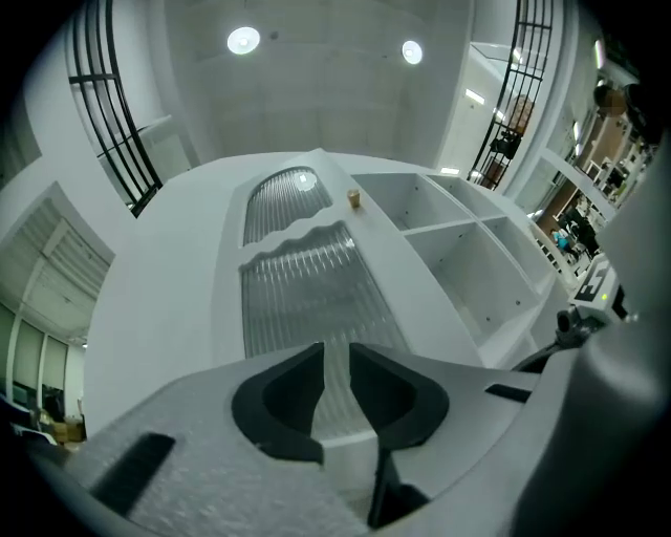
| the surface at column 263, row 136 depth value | 2.86 m |
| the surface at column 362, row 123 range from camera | 3.11 m |
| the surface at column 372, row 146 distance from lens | 3.69 m |
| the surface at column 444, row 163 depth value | 3.63 m |
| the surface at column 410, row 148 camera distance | 3.74 m |
